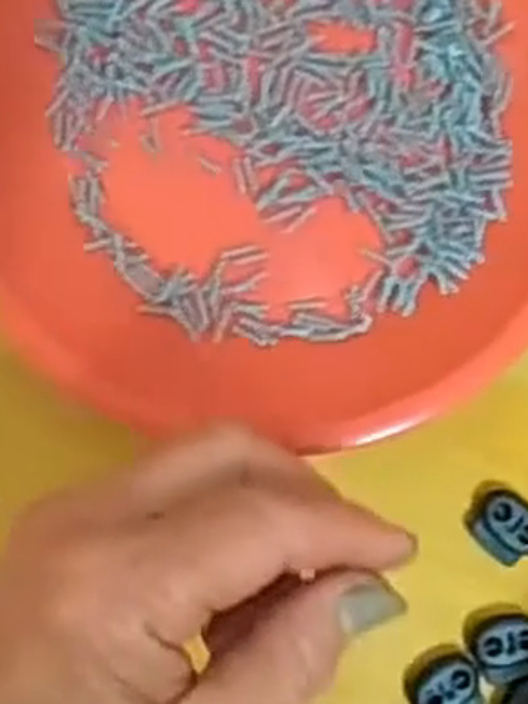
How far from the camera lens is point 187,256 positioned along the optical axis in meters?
0.35

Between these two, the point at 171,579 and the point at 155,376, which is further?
the point at 155,376

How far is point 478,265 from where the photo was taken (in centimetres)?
35.0

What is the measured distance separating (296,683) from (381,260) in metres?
0.14

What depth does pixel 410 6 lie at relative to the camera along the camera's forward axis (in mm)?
359

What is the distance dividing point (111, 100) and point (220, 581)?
16.5 centimetres

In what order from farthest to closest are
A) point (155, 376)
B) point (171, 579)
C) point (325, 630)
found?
1. point (155, 376)
2. point (325, 630)
3. point (171, 579)

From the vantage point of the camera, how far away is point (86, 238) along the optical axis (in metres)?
0.35

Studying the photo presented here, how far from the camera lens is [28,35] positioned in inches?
13.50

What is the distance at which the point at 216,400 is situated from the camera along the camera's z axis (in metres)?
0.33

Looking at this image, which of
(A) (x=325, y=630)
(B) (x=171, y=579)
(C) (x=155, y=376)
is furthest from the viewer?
(C) (x=155, y=376)

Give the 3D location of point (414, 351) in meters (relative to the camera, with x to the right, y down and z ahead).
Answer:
(0.045, 0.000, 0.345)

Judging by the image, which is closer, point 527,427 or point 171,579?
point 171,579

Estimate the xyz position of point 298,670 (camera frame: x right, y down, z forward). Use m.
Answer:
(0.008, 0.072, 0.268)

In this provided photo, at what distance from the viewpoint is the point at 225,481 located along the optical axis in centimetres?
27.7

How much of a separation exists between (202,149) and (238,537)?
0.464ft

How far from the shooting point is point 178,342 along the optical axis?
34.3cm

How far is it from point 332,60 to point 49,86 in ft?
0.29

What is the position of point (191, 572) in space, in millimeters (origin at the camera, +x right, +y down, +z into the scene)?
(-15, 46, 247)

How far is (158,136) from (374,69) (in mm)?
70

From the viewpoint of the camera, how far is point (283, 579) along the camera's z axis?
27.0cm

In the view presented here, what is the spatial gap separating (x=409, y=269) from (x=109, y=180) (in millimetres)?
95
